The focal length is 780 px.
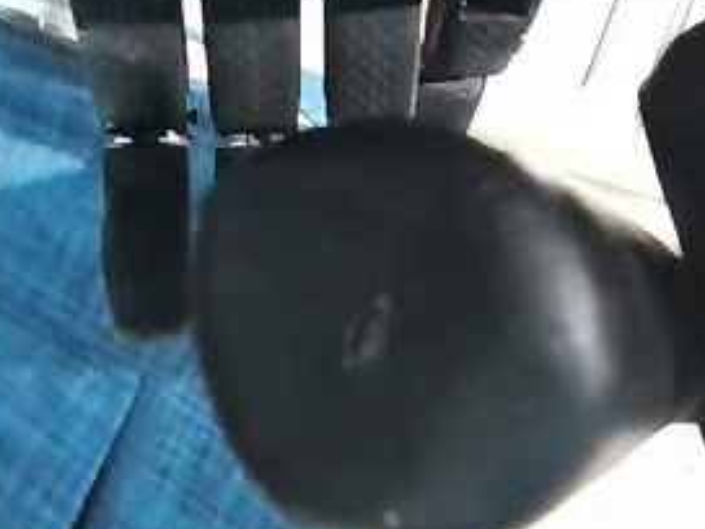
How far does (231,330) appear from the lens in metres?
0.08

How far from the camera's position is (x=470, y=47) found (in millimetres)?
132

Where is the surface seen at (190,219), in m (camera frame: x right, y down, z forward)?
(-0.027, -0.008, 0.129)

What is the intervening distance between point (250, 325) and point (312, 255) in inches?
0.40

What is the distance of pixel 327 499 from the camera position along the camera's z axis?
72mm

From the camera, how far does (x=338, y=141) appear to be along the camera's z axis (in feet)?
0.27

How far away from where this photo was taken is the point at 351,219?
7.5 centimetres

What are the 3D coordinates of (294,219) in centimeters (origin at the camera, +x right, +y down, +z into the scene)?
(-0.6, -0.5, 7.9)

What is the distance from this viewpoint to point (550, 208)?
67 millimetres

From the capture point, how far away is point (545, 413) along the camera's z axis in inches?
2.52

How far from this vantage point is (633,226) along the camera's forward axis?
73mm

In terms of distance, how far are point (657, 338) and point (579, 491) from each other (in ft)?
0.05

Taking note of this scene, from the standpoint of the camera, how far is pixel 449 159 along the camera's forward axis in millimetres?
74

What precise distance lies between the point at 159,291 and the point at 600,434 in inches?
3.34

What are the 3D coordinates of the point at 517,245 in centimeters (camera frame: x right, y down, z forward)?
(1.3, -0.2, 6.5)
